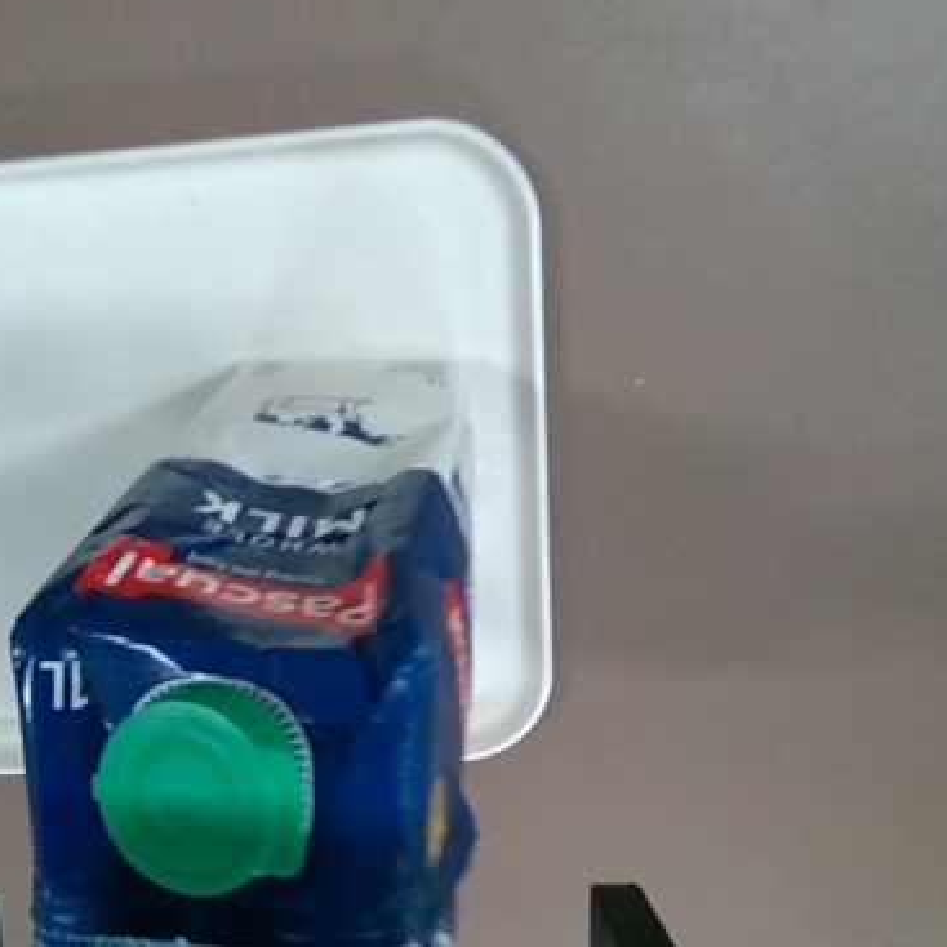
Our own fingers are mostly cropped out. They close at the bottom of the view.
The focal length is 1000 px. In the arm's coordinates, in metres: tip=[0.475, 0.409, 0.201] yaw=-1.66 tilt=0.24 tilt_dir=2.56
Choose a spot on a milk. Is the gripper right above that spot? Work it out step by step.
Milk: at (241, 744)
Where the gripper would land: (296, 904)
Error right in the image ≈ -0.006 m
Error up in the image ≈ 0.034 m
Image right, in the arm's axes = (cos(yaw), sin(yaw)) = (cos(-1.66), sin(-1.66)) = (-0.089, -0.996)
Image up, in the arm's axes = (-sin(yaw), cos(yaw)) = (0.996, -0.089)
Move = error right · image right + error up · image up = -0.006 · (-0.089, -0.996) + 0.034 · (0.996, -0.089) = (0.034, 0.003) m
New position = tip + move = (0.475, 0.409) + (0.034, 0.003) = (0.509, 0.412) m
Length of the move = √(0.034² + 0.003²) = 0.034 m
Lined up (within 0.02 m)? 0.034 ≥ 0.02, so no
